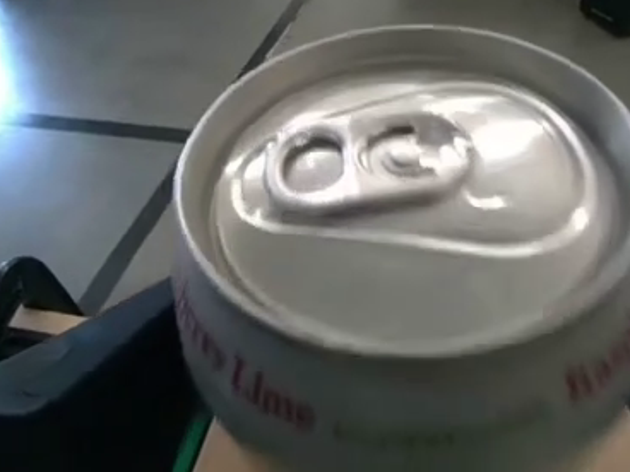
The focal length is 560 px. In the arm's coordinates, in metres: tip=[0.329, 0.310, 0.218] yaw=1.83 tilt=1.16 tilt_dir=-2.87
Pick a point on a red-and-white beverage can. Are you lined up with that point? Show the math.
Red-and-white beverage can: pixel (413, 204)
Going straight down, the gripper lands at: (407, 289)
Offset right in the image ≈ -0.001 m
Offset up in the image ≈ -0.014 m (measured parallel to the ground, though from here the point appears above the landing spot)
Image right, in the arm's axes = (cos(yaw), sin(yaw)) = (cos(1.83), sin(1.83)) = (-0.256, 0.967)
Image up, in the arm's axes = (-sin(yaw), cos(yaw)) = (-0.967, -0.256)
Move = offset right × image right + offset up × image up = -0.001 × (-0.256, 0.967) + (-0.014) × (-0.967, -0.256) = (0.014, 0.003) m
Goal = tip + move = (0.329, 0.310) + (0.014, 0.003) = (0.343, 0.313) m
Length of the move = √(0.014² + 0.003²) = 0.014 m
Lined up (within 0.02 m)? 0.014 < 0.02, so yes
